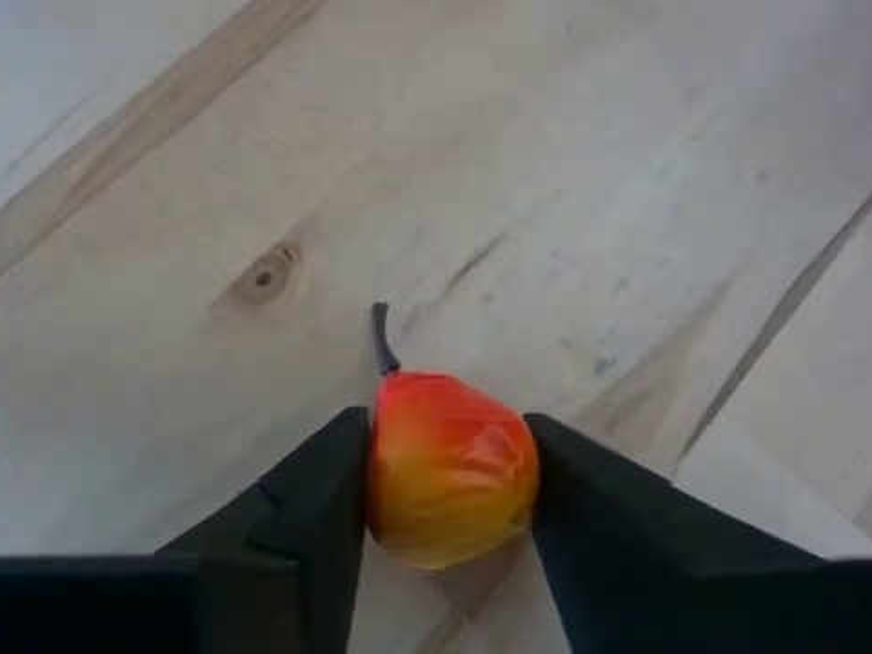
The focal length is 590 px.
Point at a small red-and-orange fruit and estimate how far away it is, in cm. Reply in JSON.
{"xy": [453, 467], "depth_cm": 8.4}
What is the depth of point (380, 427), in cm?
9.4
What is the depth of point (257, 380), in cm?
10.9
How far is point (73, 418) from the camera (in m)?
0.105
